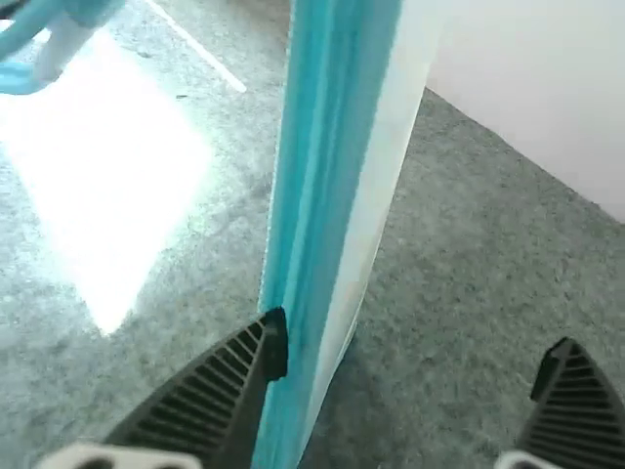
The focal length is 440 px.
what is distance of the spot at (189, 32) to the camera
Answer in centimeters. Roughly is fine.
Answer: 43 cm
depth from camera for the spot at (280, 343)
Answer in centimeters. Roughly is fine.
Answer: 12 cm
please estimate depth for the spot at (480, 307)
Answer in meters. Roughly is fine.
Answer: 0.29 m
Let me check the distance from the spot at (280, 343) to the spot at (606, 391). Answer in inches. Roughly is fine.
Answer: 3 in
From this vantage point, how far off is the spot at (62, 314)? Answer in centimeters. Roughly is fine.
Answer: 25 cm
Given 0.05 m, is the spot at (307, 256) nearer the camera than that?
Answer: no
